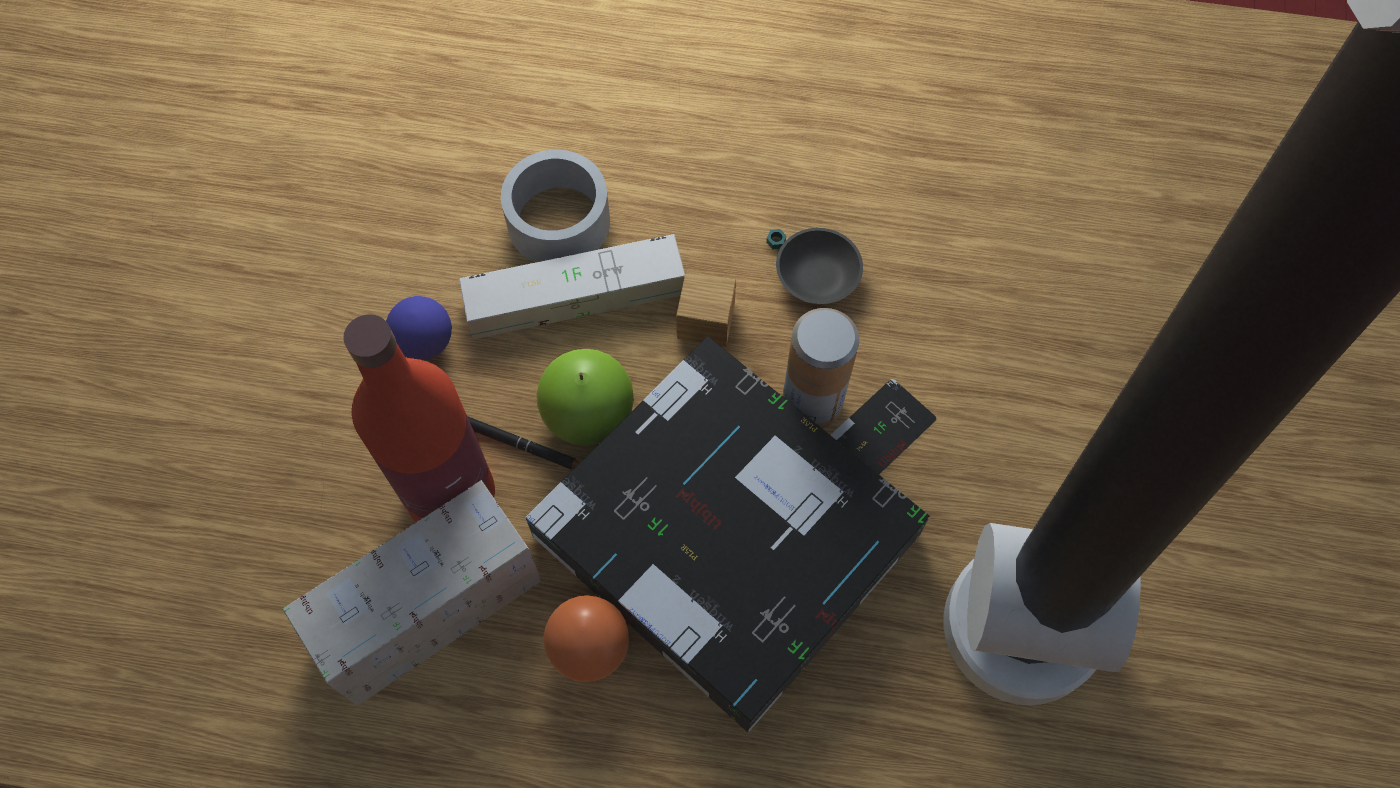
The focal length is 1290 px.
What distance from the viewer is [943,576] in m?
1.064

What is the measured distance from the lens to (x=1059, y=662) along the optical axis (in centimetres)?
93.8

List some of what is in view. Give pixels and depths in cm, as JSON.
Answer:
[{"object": "bottle", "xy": [412, 421], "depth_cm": 88.8}]

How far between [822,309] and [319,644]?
0.458 meters

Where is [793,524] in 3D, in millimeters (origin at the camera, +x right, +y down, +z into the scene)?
(75, 104, 1026)

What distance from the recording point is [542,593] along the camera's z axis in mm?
1058

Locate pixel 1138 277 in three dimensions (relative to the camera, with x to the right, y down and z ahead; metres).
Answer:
(0.402, -0.107, 1.178)

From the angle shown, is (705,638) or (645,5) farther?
(645,5)

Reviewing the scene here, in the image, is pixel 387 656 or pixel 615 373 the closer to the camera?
pixel 387 656

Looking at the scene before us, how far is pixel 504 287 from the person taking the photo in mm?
1132

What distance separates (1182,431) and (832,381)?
39.7 centimetres

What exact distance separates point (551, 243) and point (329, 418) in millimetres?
247

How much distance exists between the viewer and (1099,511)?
0.757 m

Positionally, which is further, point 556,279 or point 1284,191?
point 556,279

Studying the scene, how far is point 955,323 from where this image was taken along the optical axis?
3.801 feet

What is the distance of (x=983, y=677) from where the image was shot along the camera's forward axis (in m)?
0.999

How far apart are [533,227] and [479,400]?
6.33 inches

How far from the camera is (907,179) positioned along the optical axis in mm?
1220
